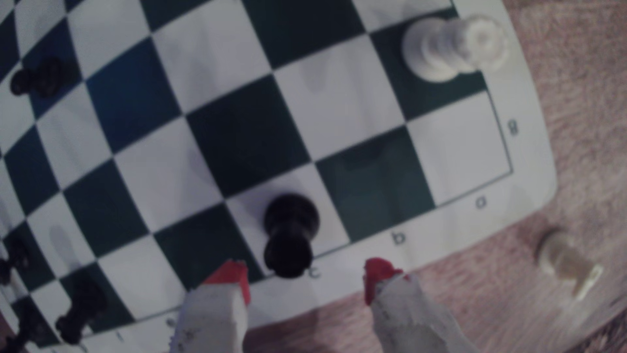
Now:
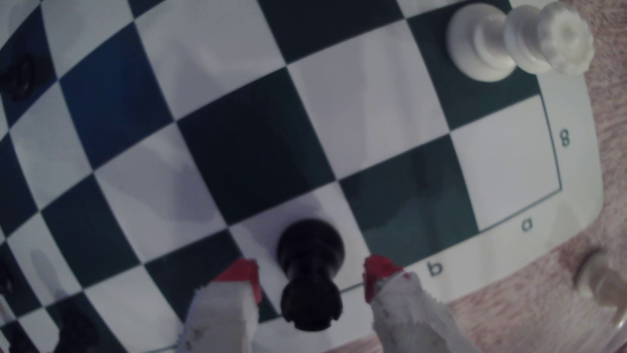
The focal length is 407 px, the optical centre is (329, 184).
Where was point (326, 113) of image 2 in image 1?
[304, 108]
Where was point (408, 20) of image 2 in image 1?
[369, 34]
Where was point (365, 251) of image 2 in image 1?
[338, 221]
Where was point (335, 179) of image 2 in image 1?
[311, 161]
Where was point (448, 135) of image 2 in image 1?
[404, 126]
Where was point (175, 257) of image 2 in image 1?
[180, 227]
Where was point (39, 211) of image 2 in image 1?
[61, 191]
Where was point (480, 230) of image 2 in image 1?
[437, 206]
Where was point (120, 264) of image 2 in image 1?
[131, 234]
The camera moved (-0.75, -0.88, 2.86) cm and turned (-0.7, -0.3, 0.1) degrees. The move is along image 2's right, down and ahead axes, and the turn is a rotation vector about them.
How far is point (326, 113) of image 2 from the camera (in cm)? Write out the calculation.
Match in image 1: (304, 108)
Lens distortion: small
Without the rotation = (304, 108) rotated by (0.7, 0.3, -0.1) degrees = (306, 103)
Parallax in x = 306 - 326 = -20 px
Pixels from centre = 306 - 329 = -23 px
Depth = (focal length × move right - pixels from centre × move ahead) / parallax = (407 × (-0.75) - (-23) × 2.86) / (-20) = (-305.25 - (-65.78)) / (-20) = -239.47 / (-20) = 12.0 cm
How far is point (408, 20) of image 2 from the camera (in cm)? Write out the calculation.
Match in image 1: (369, 34)
Lens distortion: too large to triangulate
Estimated depth ≈ 10.7 cm
